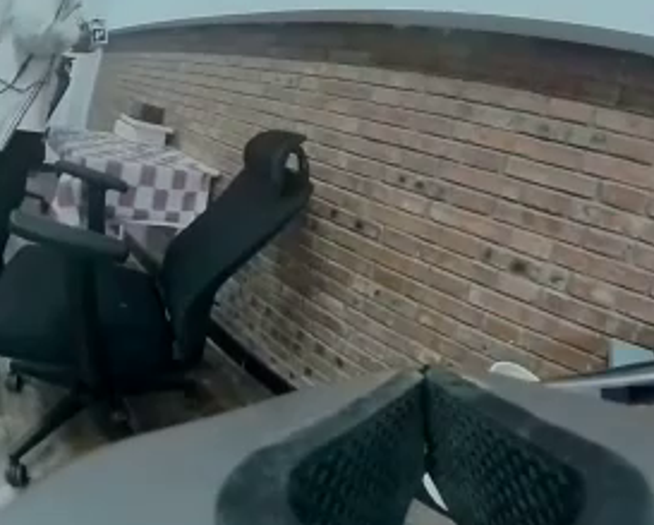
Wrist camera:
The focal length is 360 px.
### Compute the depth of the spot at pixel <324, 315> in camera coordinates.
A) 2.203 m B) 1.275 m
B

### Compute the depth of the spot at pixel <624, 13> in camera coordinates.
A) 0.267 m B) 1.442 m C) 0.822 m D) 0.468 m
D

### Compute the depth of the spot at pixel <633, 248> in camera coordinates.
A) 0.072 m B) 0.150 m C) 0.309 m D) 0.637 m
D

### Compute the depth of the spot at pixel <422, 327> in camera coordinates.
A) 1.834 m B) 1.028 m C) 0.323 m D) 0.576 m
B

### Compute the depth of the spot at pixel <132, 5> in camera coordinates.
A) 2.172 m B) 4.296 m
A

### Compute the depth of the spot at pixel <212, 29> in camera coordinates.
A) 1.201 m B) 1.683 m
B

